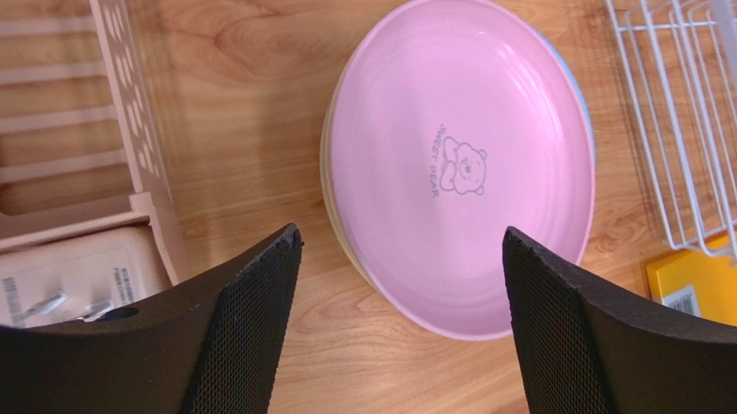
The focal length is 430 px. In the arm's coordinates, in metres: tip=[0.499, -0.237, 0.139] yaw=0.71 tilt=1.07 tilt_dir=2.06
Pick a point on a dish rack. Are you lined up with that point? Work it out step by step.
Dish rack: pixel (713, 0)
Spot straight below the gripper: (348, 239)
Error right in the image: about 0.233 m
Error up in the image: about 0.164 m
Image right, in the arm's axes = (cos(yaw), sin(yaw)) = (cos(0.71), sin(0.71)) = (0.758, 0.652)
Image up, in the arm's axes = (-sin(yaw), cos(yaw)) = (-0.652, 0.758)
Move = error right * image right + error up * image up = 0.233 * (0.758, 0.652) + 0.164 * (-0.652, 0.758) = (0.070, 0.276) m
Goal = tip + move = (0.499, -0.237) + (0.070, 0.276) = (0.569, 0.039) m
Length of the move = sqrt(0.070^2 + 0.276^2) = 0.285 m
Lined up (within 0.02 m)? 0.285 >= 0.02, so no
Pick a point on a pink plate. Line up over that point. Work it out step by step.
Pink plate: pixel (462, 159)
Spot straight below the gripper: (348, 239)
Error right in the image: about 0.078 m
Error up in the image: about 0.053 m
Image right, in the arm's axes = (cos(yaw), sin(yaw)) = (cos(0.71), sin(0.71)) = (0.758, 0.652)
Image up, in the arm's axes = (-sin(yaw), cos(yaw)) = (-0.652, 0.758)
Move = error right * image right + error up * image up = 0.078 * (0.758, 0.652) + 0.053 * (-0.652, 0.758) = (0.025, 0.091) m
Goal = tip + move = (0.499, -0.237) + (0.025, 0.091) = (0.524, -0.146) m
Length of the move = sqrt(0.025^2 + 0.091^2) = 0.094 m
Lined up to begin with (within 0.02 m)? 0.094 >= 0.02, so no
